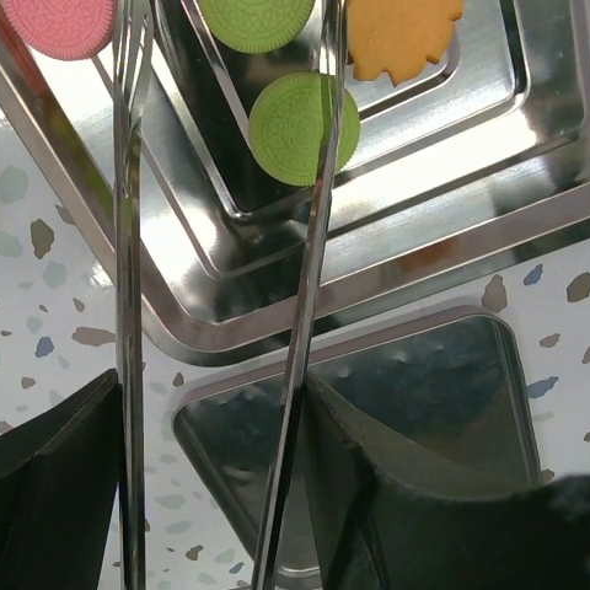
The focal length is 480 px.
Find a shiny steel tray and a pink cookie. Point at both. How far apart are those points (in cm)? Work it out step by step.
Shiny steel tray: pixel (439, 377), depth ≈ 25.5 cm
Pink cookie: pixel (66, 30), depth ≈ 18.4 cm
Gap in the image plane ≈ 22.7 cm
Depth gap = 25.5 - 18.4 = 7.1 cm
Straight-line distance = √(gap in the image plane² + depth gap²) = √(22.7² + 7.1²) = 23.8 cm
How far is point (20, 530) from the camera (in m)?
0.07
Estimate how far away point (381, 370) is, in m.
0.26
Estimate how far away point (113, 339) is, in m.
0.26
